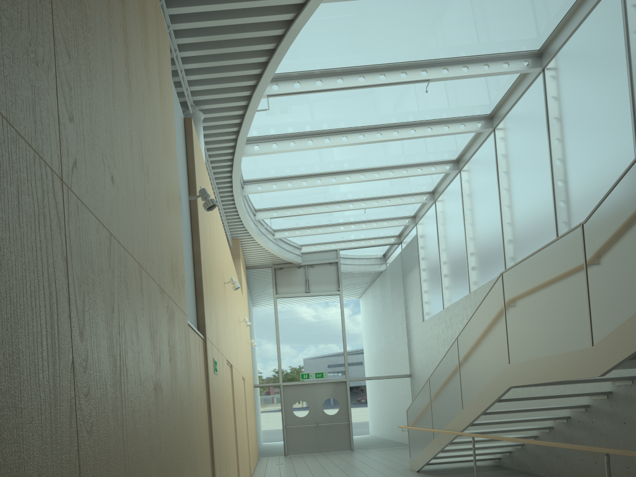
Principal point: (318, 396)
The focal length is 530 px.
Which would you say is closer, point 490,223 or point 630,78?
point 630,78

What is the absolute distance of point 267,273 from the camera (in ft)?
51.5

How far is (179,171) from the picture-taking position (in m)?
4.43

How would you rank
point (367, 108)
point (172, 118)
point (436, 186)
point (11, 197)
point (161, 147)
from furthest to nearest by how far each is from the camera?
point (436, 186)
point (367, 108)
point (172, 118)
point (161, 147)
point (11, 197)

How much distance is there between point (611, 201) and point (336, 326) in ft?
39.5

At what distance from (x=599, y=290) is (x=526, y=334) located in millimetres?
1240

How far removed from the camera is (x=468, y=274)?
10877 mm

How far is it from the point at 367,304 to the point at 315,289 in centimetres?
163

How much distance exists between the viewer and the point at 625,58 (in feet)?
19.3

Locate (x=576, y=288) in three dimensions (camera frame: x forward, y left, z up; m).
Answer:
(4.41, -2.16, 0.90)

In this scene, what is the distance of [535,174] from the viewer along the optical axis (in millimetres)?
7978

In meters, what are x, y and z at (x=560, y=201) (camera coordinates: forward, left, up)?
(7.35, -3.38, 2.71)

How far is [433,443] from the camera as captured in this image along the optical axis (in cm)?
871

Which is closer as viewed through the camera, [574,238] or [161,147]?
[161,147]

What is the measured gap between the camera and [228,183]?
9361 millimetres

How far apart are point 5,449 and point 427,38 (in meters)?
7.71

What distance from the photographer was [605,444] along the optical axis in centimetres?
665

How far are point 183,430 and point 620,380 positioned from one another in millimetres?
5043

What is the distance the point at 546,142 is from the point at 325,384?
9.34 m

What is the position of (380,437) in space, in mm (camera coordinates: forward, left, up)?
(15811, -1870, -1232)

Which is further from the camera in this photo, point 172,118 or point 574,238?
point 574,238

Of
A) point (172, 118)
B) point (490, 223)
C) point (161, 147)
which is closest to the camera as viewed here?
point (161, 147)

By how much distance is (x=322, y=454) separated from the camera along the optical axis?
50.2 feet
